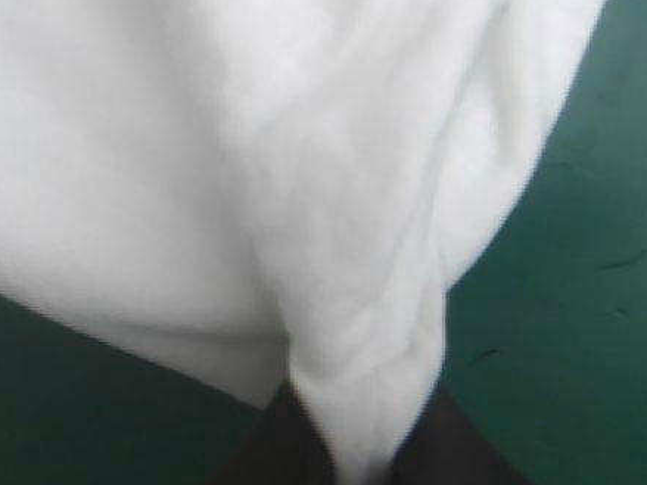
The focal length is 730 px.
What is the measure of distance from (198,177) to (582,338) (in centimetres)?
8.2

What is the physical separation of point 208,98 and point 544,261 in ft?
0.23

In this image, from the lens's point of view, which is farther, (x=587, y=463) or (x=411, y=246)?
(x=587, y=463)

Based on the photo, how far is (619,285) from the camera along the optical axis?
14.1cm

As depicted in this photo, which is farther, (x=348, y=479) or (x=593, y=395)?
(x=593, y=395)

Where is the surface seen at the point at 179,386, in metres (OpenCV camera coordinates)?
(-0.030, 0.030, 0.154)

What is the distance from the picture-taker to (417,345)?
0.11 metres

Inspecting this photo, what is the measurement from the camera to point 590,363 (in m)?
0.15

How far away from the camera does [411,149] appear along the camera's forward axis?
119 millimetres

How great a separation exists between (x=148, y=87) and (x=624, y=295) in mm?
98

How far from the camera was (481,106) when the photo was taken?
0.404ft

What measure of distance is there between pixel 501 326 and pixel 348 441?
0.204ft

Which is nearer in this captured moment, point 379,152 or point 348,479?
point 348,479

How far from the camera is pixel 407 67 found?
11.8 centimetres

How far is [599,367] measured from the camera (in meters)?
0.15

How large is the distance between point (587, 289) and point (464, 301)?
2.4 cm

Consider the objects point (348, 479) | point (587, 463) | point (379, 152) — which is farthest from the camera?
point (587, 463)

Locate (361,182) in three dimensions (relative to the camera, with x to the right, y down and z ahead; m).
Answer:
(0.006, -0.010, 0.120)

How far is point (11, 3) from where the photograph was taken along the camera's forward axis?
0.405 ft

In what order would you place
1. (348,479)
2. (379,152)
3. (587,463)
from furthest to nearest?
1. (587,463)
2. (379,152)
3. (348,479)

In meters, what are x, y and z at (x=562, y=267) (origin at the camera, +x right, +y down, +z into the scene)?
(0.046, 0.005, 0.141)

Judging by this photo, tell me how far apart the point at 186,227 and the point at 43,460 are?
0.222 ft

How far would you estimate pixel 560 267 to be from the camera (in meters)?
0.14
